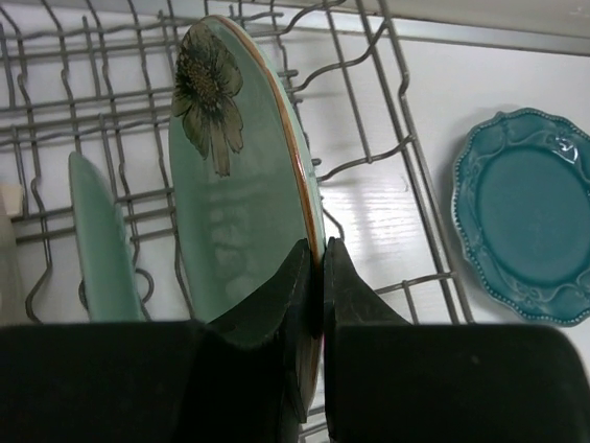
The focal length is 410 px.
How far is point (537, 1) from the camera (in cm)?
43.8
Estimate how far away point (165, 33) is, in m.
0.34
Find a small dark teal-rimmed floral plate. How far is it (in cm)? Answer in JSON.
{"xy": [544, 218], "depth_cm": 39.5}
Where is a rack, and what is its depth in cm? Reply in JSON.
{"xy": [79, 15], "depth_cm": 33.2}
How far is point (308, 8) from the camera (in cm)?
35.3
